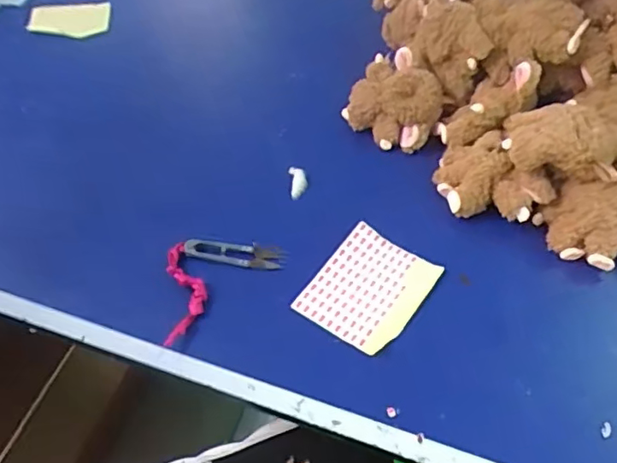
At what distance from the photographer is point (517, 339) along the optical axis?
0.52m

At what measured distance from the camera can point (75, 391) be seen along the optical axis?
81.4 centimetres

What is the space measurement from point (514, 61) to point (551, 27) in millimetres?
50

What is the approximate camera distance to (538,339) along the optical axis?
20.33 inches

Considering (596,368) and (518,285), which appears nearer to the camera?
(596,368)

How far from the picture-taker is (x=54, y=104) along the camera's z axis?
89.6 centimetres

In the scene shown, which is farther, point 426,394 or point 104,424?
point 104,424

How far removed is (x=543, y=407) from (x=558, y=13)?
42.4 cm

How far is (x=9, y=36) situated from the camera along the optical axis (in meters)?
0.84

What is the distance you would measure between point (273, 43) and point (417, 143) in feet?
1.32

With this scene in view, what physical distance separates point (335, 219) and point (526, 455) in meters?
0.49

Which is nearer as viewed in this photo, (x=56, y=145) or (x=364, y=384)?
(x=364, y=384)

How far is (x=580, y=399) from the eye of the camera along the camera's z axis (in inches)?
18.94

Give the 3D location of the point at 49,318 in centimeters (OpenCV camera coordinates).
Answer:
(-24.3, 8.1, 53.0)

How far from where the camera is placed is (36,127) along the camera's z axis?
2.969 ft

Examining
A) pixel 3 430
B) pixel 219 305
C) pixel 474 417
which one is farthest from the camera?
pixel 3 430

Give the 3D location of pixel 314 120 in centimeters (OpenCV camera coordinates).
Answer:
(0.9, -17.5, 88.7)

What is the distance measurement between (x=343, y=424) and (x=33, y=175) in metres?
0.71

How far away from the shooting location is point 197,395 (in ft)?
2.73

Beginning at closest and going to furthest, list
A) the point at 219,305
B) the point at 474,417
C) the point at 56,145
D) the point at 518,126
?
the point at 474,417
the point at 219,305
the point at 518,126
the point at 56,145

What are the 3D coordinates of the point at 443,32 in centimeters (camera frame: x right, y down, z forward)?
(15.7, -23.2, 66.0)

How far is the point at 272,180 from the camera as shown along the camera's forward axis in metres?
0.97

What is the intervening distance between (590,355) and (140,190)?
74.2 cm
